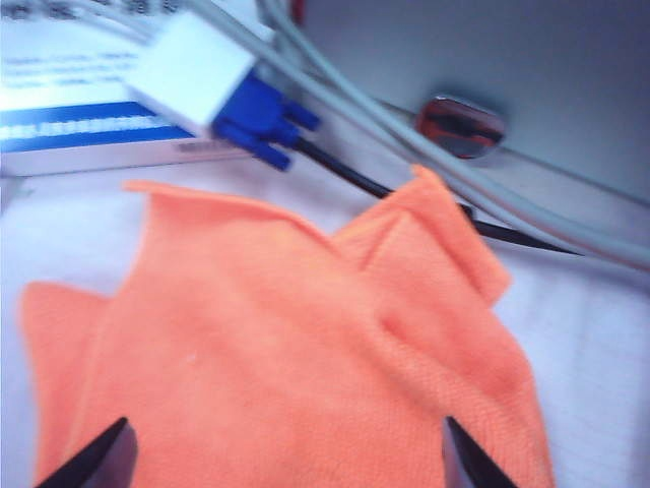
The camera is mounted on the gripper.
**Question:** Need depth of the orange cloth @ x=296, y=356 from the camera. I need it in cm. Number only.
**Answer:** 17.4

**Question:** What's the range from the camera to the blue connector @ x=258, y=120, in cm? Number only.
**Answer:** 19.9

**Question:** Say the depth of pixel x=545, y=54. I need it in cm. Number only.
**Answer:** 18.3

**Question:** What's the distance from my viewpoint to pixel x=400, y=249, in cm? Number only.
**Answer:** 17.7

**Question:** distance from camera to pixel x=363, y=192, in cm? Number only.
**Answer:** 23.3

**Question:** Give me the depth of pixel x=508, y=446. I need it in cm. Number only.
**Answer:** 15.6

